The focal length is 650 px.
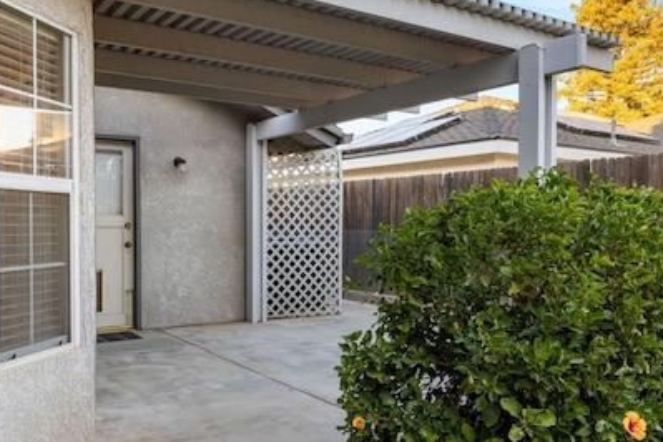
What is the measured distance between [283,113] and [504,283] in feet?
22.6

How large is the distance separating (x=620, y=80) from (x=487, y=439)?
2541 centimetres

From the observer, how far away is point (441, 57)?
6.30 metres

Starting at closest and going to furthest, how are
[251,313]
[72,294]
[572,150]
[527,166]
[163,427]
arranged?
[72,294] < [163,427] < [527,166] < [251,313] < [572,150]

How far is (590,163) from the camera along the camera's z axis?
800 cm

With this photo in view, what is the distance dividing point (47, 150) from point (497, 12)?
368cm

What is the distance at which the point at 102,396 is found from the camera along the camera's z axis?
5.69m

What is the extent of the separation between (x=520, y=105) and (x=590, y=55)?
0.79m

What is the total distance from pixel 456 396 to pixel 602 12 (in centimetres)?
2567

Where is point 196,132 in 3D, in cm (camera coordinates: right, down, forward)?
(-194, -129, 957)

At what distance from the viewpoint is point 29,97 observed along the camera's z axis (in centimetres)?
374

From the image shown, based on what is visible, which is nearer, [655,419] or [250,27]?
[655,419]

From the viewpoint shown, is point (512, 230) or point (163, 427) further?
point (163, 427)

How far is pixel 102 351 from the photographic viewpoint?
763 cm

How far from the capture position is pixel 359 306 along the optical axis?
11.9m

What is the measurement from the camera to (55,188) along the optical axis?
3.92 m

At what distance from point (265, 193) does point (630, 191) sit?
266 inches

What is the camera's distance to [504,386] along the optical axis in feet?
8.68

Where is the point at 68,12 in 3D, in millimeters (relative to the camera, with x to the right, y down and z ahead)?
(-1573, -1255, 4038)

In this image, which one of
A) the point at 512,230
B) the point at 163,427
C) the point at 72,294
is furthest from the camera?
the point at 163,427

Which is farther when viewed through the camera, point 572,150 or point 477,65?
point 572,150

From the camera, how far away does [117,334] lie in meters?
8.73

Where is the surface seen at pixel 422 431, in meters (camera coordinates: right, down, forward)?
(0.38, 0.86, 2.62)
